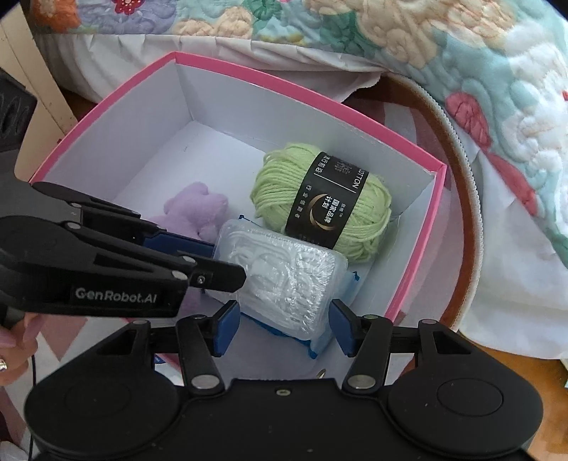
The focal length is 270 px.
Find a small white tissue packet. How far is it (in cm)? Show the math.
Location: (294, 277)
Edge pixels: (258, 321), (288, 237)
Size in the image = √((288 - 258)² + (321 - 237)²) = 89 px
True size ≈ 5.2 cm
Depth = focal length · true size / size in the image = 270 · 5.2 / 89 = 15.8 cm
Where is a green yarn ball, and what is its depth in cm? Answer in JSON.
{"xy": [280, 176], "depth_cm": 19.5}
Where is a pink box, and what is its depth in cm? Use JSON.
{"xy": [190, 119], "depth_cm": 29.8}
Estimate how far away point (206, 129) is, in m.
0.297
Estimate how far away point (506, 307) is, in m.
0.185
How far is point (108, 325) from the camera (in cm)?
21.4
